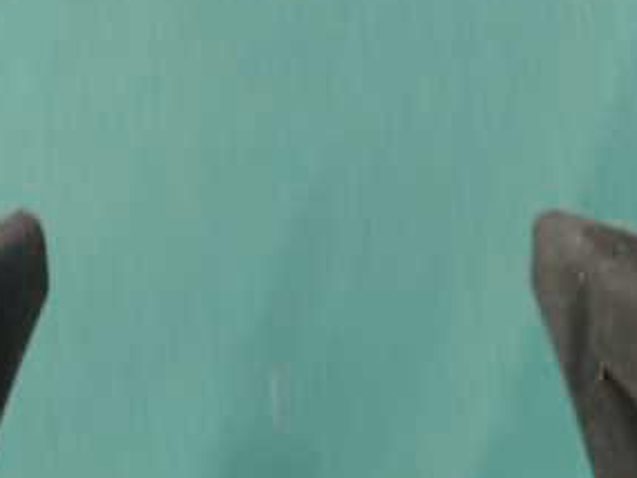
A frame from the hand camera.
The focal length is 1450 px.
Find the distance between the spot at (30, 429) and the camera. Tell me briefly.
Depth: 205 millimetres.
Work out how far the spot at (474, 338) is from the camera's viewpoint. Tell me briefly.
Depth: 216 millimetres.
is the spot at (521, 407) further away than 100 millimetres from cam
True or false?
True
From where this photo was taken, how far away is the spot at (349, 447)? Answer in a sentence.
It's 210 millimetres away.
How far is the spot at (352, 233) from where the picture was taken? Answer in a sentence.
The camera is 216 millimetres from the spot at (352, 233).
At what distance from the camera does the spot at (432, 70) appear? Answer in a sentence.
I'd estimate 223 millimetres.
